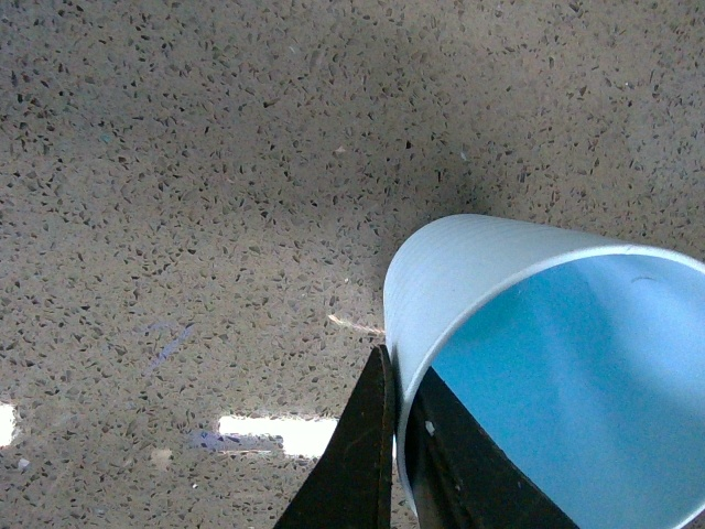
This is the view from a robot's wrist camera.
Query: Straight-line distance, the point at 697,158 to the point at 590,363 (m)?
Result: 0.124 metres.
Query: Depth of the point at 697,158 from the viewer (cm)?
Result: 18.9 centimetres.
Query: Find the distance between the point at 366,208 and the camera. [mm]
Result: 168 millimetres.
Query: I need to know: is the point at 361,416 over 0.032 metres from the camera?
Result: Yes.
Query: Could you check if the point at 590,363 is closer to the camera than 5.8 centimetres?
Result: No.
